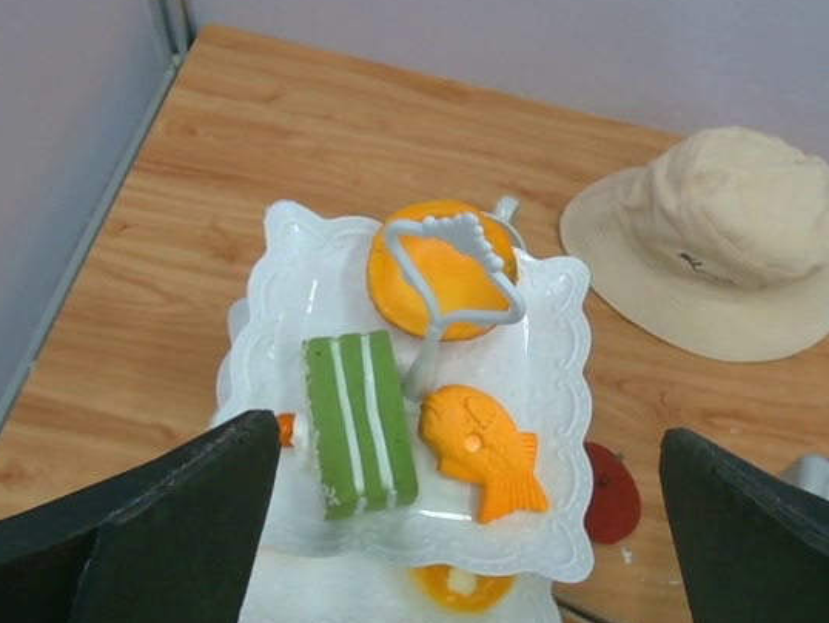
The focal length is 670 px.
Q1. Is it at most 20 cm in a straight line from the gripper's fingertips to the green striped cake? Return a boolean.
A1. True

Q2. Left or right: which way does the green striped cake travel to reach the orange fish pastry located at x=484, y=451 in this shot?
A2. Right.

Q3. Robot gripper question: is the round orange pastry located at x=456, y=278 more than 30 cm from the fingertips in a straight line? Return a boolean.
A3. False

Q4. Take the round orange pastry located at x=456, y=278 as the reference point: in the frame, is the orange fish pastry located at x=484, y=451 up or down from it?
A4. Down.

